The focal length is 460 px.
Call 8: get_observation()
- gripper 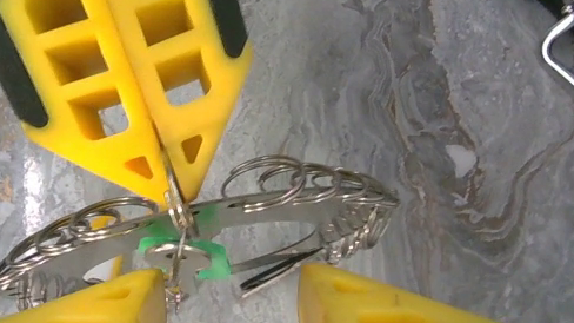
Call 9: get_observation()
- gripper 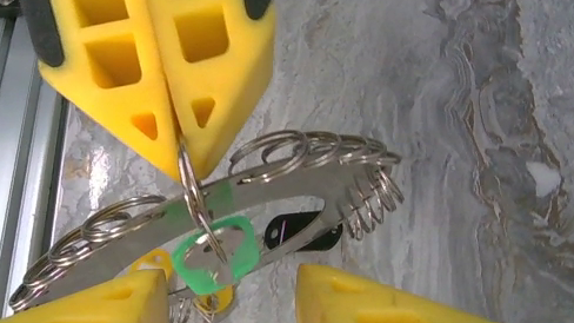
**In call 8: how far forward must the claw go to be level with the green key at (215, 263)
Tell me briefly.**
22 mm or so.

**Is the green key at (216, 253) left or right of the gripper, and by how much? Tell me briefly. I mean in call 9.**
About 4 mm left.

